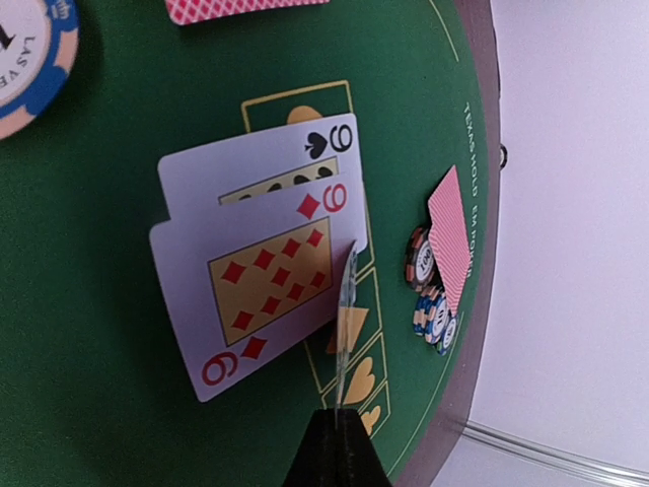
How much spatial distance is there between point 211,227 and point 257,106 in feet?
0.134

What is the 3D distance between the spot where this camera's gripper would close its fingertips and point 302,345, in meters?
0.051

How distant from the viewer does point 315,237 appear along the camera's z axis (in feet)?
0.442

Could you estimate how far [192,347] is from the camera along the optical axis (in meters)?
0.098

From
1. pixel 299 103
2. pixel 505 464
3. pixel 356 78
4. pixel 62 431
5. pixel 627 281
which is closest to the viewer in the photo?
pixel 62 431

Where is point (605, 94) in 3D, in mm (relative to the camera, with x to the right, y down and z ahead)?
(320, -169, 284)

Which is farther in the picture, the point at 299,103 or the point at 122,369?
the point at 299,103

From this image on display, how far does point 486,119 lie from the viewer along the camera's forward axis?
306mm

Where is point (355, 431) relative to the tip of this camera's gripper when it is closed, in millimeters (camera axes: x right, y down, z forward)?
(5, -5, -13)

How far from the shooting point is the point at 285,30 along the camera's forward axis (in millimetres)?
104

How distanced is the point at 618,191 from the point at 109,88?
477 mm

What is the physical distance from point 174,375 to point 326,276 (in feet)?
0.241

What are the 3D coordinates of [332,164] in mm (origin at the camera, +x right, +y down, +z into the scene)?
(1, -30, 135)

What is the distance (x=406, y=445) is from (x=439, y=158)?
0.858ft

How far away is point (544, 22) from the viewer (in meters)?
0.294

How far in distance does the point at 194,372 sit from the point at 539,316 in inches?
19.78

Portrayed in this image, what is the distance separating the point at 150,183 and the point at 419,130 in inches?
6.06

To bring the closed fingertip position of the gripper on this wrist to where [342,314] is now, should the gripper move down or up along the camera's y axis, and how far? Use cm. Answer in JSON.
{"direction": "up", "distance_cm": 2.4}

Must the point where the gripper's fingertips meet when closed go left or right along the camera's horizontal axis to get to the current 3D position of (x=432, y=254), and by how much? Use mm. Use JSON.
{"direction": "right", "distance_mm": 65}

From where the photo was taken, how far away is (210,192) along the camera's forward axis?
0.095 meters

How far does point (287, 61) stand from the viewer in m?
0.108

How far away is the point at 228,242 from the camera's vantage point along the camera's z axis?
0.340ft

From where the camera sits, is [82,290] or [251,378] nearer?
[82,290]

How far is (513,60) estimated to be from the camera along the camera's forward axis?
0.339 metres

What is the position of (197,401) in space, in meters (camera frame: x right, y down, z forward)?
(-0.045, 0.054, 0.102)

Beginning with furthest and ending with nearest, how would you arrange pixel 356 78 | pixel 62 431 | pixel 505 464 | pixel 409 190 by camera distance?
pixel 505 464, pixel 409 190, pixel 356 78, pixel 62 431

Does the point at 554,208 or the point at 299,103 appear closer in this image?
the point at 299,103
